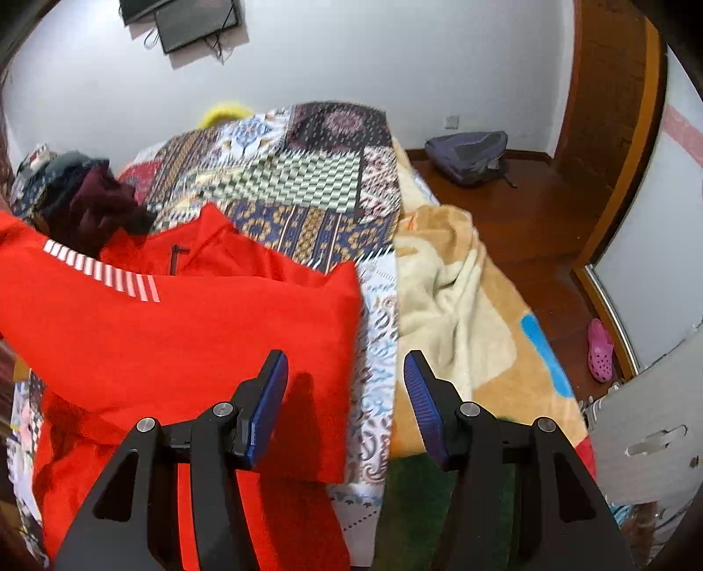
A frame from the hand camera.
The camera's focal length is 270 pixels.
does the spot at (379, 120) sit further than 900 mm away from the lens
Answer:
No
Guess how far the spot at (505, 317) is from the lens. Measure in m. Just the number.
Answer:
0.236
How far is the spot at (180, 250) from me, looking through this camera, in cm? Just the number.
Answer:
33.6
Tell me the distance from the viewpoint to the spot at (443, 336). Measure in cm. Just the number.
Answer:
20.3
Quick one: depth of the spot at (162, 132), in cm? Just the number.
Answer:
105.7
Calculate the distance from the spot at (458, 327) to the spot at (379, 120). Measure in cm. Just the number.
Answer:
60.2
